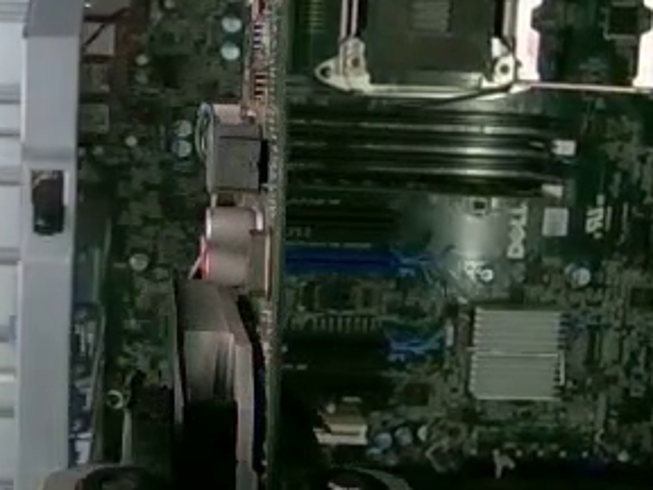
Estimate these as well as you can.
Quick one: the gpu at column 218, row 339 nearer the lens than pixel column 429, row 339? Yep.
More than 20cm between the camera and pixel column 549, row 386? Yep.
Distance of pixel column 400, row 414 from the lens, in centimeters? 45.8cm.
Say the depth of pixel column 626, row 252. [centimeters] 46.0cm.
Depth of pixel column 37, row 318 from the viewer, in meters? 0.265m.
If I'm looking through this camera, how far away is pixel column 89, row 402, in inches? 13.3in.
